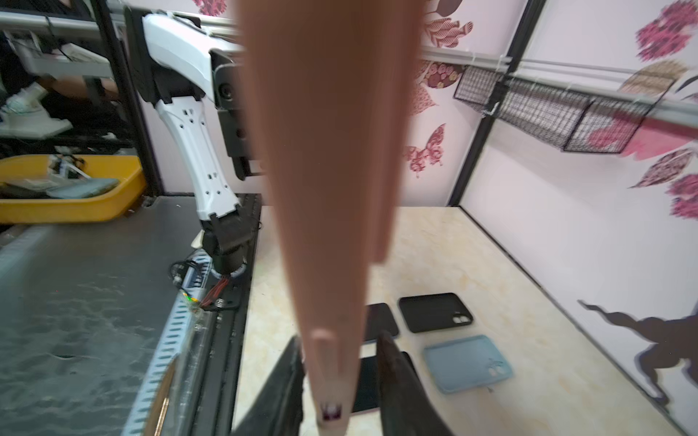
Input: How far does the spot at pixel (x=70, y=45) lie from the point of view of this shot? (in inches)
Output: Approx. 23.5 in
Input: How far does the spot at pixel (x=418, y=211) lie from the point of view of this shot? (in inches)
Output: Approx. 33.6 in
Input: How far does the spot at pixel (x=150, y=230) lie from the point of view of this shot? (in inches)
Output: Approx. 23.8 in
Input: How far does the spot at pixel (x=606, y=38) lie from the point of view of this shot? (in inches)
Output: Approx. 20.7 in
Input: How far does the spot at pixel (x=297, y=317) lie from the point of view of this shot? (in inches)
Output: Approx. 2.4 in
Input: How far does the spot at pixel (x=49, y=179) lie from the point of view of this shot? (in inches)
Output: Approx. 26.6 in
